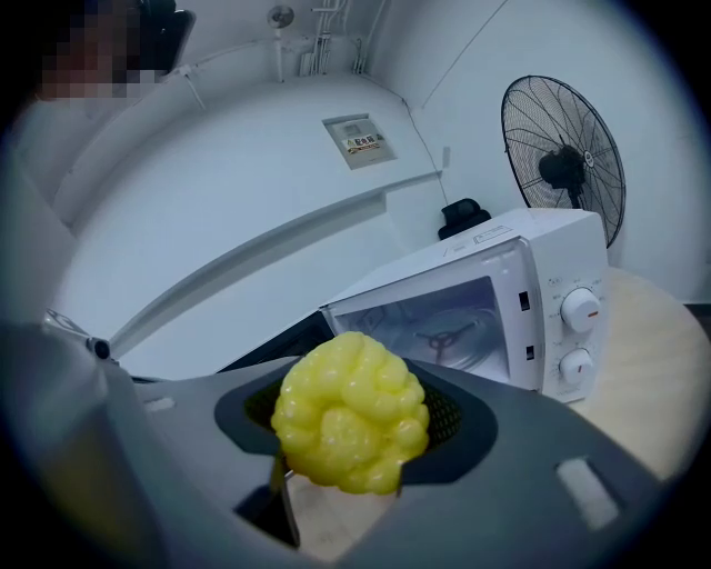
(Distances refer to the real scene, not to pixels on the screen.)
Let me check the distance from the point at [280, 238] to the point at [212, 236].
About 45.6 centimetres
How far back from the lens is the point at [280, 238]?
About 111.3 centimetres
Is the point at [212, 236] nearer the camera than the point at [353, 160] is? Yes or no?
Yes
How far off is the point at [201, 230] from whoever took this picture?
About 85.1 centimetres
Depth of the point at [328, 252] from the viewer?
About 119.3 centimetres
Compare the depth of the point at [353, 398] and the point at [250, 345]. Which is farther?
The point at [250, 345]
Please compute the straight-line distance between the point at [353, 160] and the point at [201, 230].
About 118.5 centimetres
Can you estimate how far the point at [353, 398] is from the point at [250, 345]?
About 129.3 centimetres
